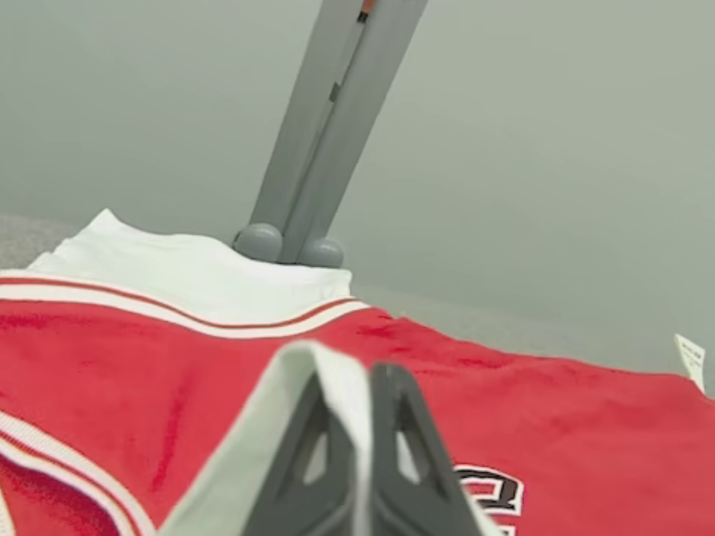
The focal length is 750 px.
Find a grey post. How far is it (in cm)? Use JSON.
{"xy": [355, 35], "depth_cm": 59.0}
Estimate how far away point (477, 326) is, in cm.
42.0
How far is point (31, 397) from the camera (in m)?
0.23
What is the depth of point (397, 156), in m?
0.66
